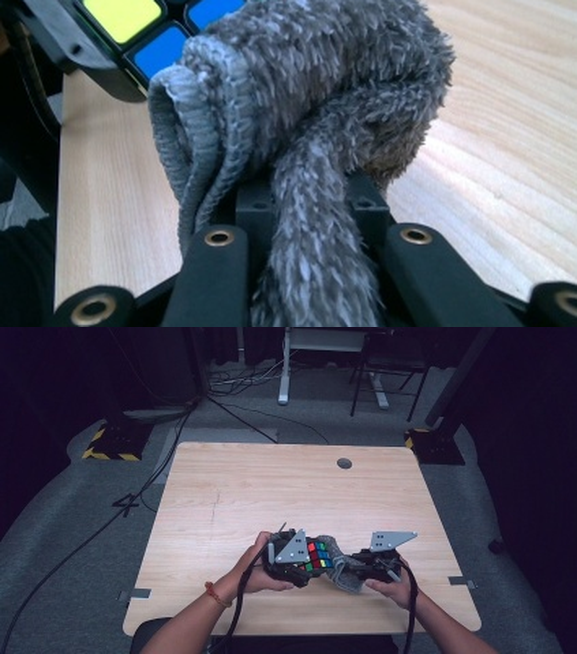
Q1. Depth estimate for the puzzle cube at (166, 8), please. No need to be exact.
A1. Roughly 11 centimeters.

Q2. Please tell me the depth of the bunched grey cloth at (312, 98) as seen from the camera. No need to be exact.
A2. Roughly 9 centimeters.

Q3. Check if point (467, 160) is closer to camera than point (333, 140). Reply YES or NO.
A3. NO.

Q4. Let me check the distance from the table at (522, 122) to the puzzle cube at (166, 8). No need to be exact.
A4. Roughly 21 centimeters.

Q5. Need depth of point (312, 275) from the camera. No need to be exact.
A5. Roughly 7 centimeters.

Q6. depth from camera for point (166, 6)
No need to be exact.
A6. Roughly 11 centimeters.

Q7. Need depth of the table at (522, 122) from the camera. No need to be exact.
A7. Roughly 22 centimeters.

